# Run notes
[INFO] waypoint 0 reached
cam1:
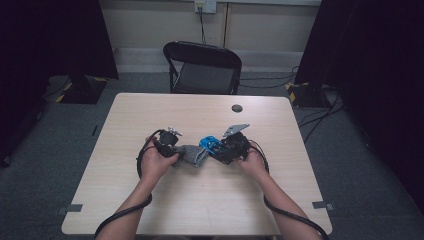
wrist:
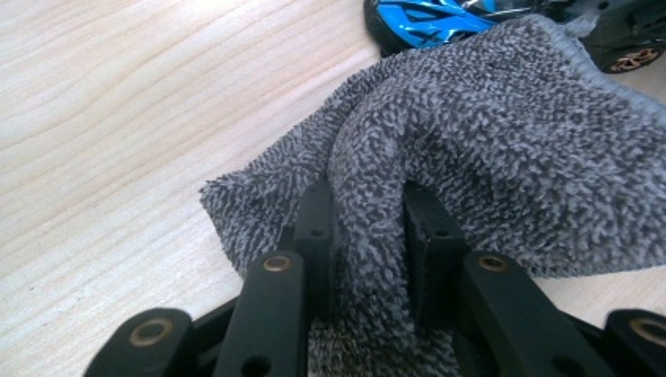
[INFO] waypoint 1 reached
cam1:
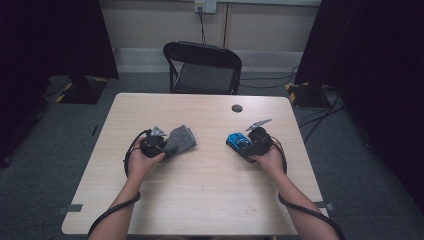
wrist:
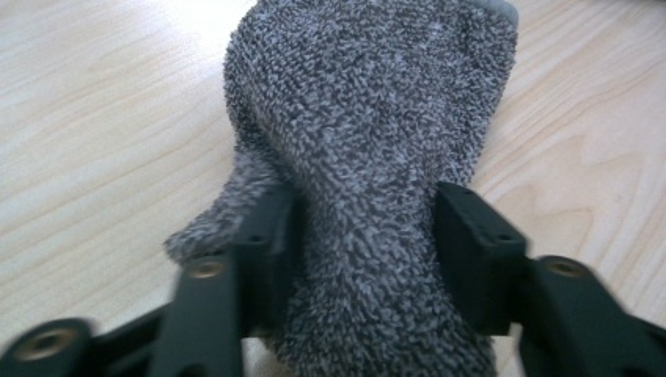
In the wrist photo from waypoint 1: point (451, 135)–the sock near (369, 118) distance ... 28 millimeters
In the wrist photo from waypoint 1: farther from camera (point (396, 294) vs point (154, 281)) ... point (154, 281)
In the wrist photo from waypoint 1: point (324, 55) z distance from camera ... 89 millimeters
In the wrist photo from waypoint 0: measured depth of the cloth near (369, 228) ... 79 millimeters
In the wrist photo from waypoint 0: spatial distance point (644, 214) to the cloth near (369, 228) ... 60 millimeters
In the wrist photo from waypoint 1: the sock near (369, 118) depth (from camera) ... 84 millimeters
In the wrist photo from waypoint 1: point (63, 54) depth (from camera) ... 158 millimeters
